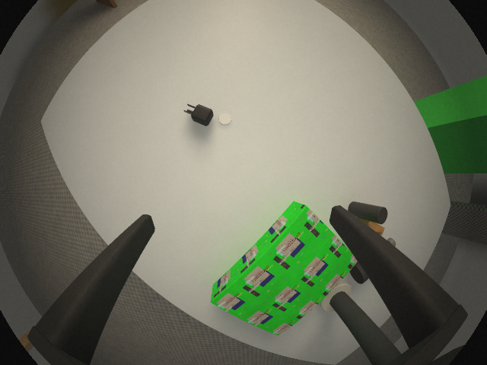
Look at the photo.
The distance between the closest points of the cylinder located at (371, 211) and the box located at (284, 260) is 6.5 centimetres.
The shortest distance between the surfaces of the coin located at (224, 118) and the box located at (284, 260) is 18.2 centimetres.
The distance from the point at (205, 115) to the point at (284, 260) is 26.8 centimetres.
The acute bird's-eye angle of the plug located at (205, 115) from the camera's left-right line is 25 degrees.
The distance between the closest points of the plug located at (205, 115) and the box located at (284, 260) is 20.4 centimetres.
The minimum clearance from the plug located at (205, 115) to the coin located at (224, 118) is 1.1 centimetres.
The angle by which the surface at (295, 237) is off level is 0 degrees.
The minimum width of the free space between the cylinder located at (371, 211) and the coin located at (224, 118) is 29.3 centimetres.
